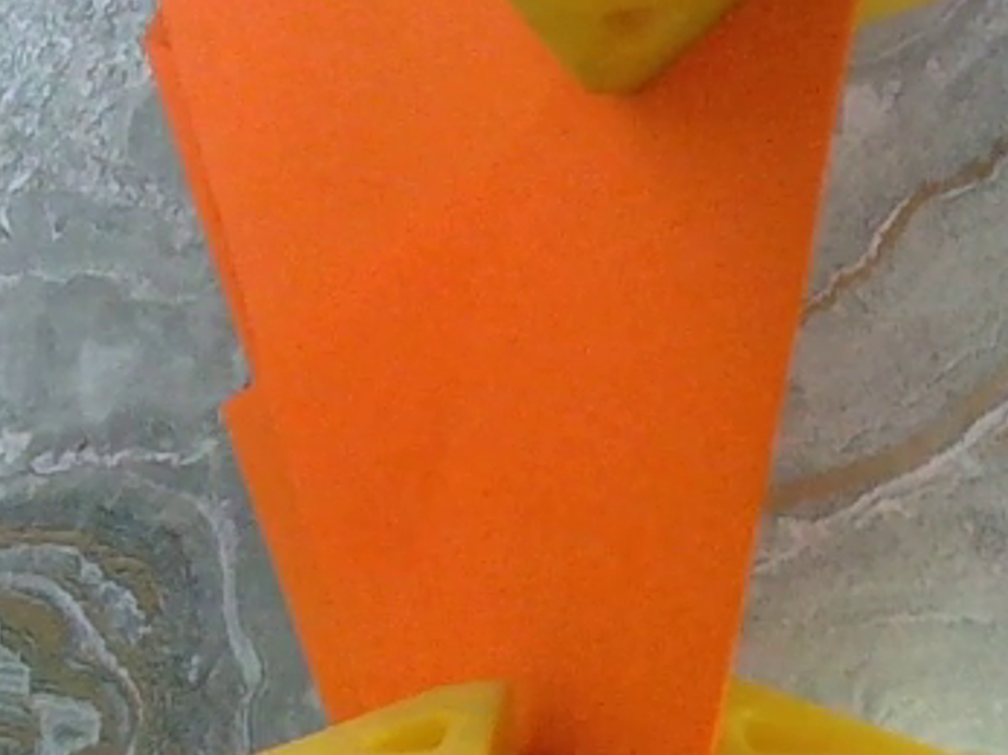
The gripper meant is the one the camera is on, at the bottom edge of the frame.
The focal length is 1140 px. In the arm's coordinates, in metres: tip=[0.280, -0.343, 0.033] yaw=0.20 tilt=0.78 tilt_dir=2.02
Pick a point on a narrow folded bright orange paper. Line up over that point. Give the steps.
Narrow folded bright orange paper: at (501, 344)
Spot straight below the gripper: (588, 743)
Gap right in the image: about -0.005 m
Gap up in the image: about 0.031 m
Image right, in the arm's axes = (cos(yaw), sin(yaw)) = (cos(0.20), sin(0.20)) = (0.980, 0.199)
Image up, in the arm's axes = (-sin(yaw), cos(yaw)) = (-0.199, 0.980)
Move = gap right * image right + gap up * image up = -0.005 * (0.980, 0.199) + 0.031 * (-0.199, 0.980) = (-0.011, 0.029) m
Goal = tip + move = (0.280, -0.343) + (-0.011, 0.029) = (0.269, -0.314) m
Length of the move = sqrt((-0.011)^2 + 0.029^2) = 0.031 m
Lined up to begin with (within 0.02 m)? 0.031 >= 0.02, so no
